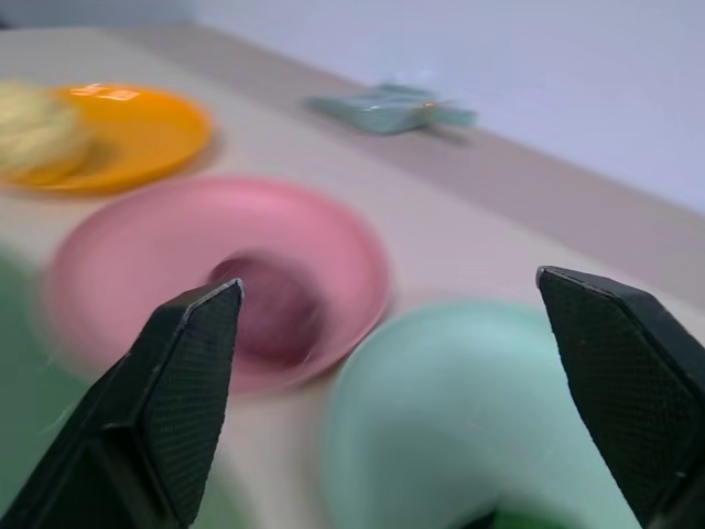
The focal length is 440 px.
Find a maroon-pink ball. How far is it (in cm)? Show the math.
Position in the image: (280, 322)
Endpoints: (254, 255), (292, 364)
Size in pixels = √((292 - 254)² + (364 - 255)²) = 115 px
True size ≈ 5.7 cm
Depth = focal length × true size / size in pixels = 440 × 5.7 / 115 = 21.8 cm
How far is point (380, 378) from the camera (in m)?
0.22
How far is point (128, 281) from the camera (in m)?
0.26
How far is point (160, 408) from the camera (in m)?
0.06
